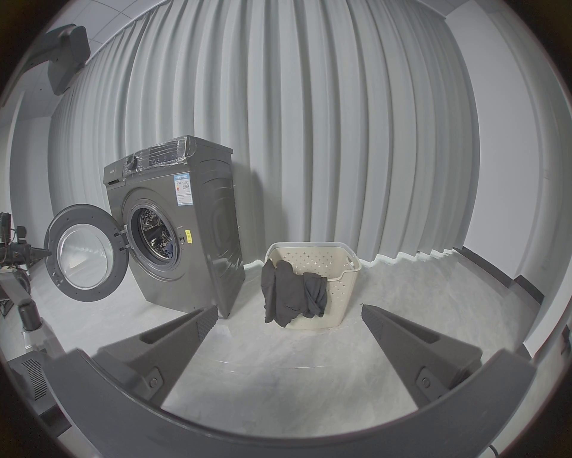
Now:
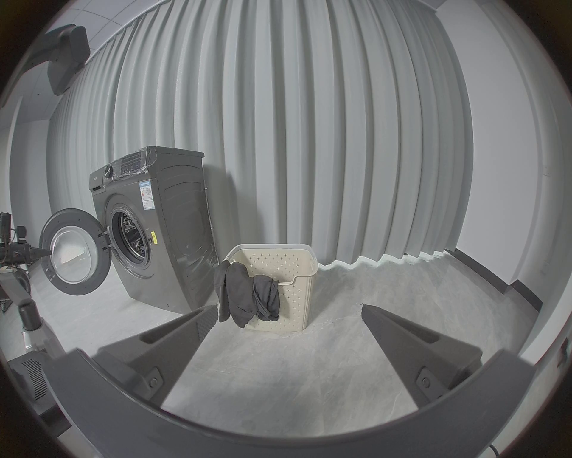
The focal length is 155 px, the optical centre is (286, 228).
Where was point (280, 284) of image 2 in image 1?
[328, 281]
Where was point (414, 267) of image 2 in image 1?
[427, 263]
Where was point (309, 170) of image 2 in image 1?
[335, 171]
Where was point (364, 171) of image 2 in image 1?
[385, 173]
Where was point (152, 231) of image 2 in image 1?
[186, 229]
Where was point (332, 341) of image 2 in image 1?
[367, 333]
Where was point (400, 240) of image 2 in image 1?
[414, 238]
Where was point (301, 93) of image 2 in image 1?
[329, 96]
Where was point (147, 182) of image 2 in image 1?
[185, 174]
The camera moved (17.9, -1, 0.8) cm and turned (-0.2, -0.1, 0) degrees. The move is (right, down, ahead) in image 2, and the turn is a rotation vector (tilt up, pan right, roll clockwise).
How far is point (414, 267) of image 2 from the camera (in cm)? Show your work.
Same point in image 1: (427, 263)
Lens distortion: too large to triangulate
Estimated depth ≈ 105.9 cm
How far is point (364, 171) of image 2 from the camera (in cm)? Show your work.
Same point in image 1: (385, 173)
Lens distortion: too large to triangulate
Estimated depth ≈ 91.2 cm
